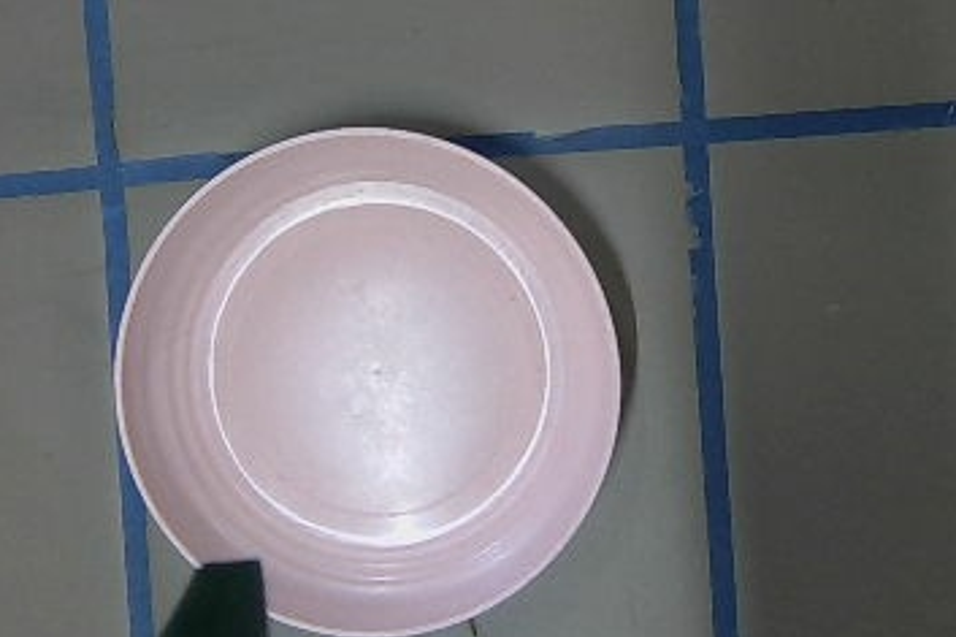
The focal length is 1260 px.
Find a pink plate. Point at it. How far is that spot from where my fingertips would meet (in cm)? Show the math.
Where the fingertips would meet: at (641, 583), depth ≈ 16.0 cm
Pink plate: at (369, 380), depth ≈ 51.7 cm
Forward = object depth - fingertip depth = 51.7 - 16.0 = 35.7 cm
Right of the fingertips ≈ -8.4 cm
Down from the fingertips ≈ 4.5 cm
Distance = √(forward² + right² + down²) = √(35.7² + (-8.4)² + 4.5²) = 36.9 cm
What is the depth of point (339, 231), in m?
0.52
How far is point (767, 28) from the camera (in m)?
0.51
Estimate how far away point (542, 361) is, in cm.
51.2
